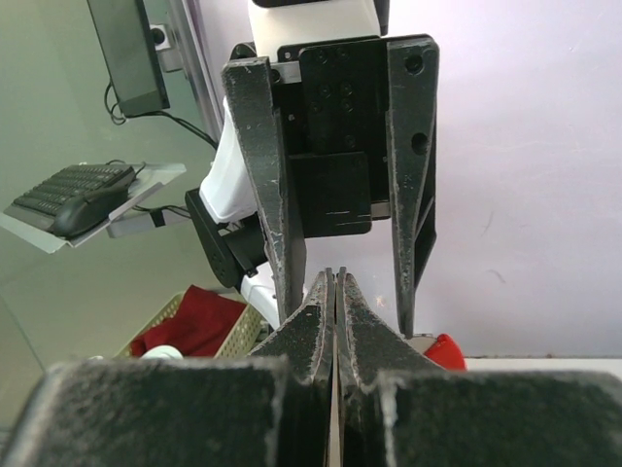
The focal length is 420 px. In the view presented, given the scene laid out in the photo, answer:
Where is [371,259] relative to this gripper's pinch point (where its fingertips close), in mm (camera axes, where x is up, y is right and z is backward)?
(-28, 98, -576)

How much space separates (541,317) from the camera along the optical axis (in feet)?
2.215

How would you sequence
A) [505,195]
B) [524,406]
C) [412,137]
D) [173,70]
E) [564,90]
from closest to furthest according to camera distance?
1. [524,406]
2. [412,137]
3. [564,90]
4. [505,195]
5. [173,70]

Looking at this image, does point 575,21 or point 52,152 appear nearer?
point 575,21

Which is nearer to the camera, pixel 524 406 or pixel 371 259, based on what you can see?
pixel 524 406

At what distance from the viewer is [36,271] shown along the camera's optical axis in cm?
118.5

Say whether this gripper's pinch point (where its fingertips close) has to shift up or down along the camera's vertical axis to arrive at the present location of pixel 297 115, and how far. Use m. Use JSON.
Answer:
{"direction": "up", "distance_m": 0.072}

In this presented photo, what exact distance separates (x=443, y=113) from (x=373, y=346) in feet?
1.900

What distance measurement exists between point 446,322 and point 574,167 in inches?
12.99

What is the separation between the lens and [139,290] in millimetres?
1070

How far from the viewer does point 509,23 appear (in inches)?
20.67

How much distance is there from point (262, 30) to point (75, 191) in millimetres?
544

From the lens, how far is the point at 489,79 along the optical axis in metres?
0.559

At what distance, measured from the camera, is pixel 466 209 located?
2.109 feet

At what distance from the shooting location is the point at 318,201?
0.219 metres

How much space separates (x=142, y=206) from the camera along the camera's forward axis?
76.7 cm

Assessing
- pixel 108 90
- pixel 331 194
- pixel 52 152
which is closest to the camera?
pixel 331 194

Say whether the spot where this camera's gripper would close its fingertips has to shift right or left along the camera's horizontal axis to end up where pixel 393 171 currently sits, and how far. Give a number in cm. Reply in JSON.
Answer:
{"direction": "right", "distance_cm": 2.6}

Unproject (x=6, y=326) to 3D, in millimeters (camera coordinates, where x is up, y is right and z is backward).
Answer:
(-289, -946, -1360)

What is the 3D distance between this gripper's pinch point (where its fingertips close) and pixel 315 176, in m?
0.076

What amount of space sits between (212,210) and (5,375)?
57.21 inches

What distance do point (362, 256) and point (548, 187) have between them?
0.312 m

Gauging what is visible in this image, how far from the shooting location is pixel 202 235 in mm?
507

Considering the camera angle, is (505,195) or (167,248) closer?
(505,195)

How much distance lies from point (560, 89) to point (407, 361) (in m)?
0.603

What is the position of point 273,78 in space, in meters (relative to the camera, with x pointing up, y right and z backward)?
(0.067, -0.016, -0.184)

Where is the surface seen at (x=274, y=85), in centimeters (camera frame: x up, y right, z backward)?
(6.5, -1.6, -18.5)
